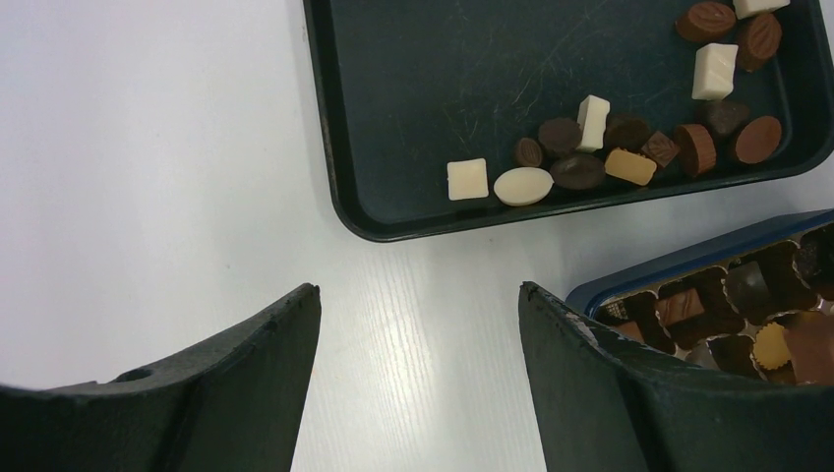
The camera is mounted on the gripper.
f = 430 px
Current distance from fingertips to the chocolate near (577, 171)? Tell me briefly.
Answer:
The chocolate near (577, 171) is 7.4 inches away.
If we only count the gripper's forward direction, how far is the black tray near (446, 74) from the fingertips? Tell me briefly.
Answer:
Looks like 8.6 inches.
To get my fingers lined up with the black tray, which way and how far do I move sideways? Tell me briefly.
Answer:
0.8 inches right or so.
